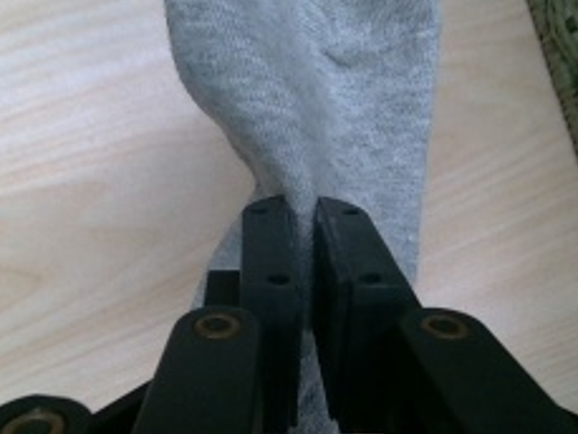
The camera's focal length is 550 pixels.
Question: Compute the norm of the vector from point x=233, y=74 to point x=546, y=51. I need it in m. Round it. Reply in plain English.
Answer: Roughly 0.13 m.

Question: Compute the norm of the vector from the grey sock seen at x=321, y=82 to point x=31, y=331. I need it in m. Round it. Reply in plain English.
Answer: Roughly 0.12 m.

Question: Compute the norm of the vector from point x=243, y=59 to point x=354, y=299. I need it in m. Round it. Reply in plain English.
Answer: Roughly 0.05 m.

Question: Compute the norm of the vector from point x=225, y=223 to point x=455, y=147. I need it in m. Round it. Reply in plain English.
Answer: Roughly 0.08 m.

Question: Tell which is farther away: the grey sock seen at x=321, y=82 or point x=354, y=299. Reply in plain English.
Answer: The grey sock seen at x=321, y=82 is further away.

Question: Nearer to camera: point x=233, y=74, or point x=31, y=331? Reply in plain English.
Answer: That would be point x=233, y=74.

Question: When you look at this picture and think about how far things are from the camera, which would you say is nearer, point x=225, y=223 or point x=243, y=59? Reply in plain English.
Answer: Looks like point x=243, y=59.

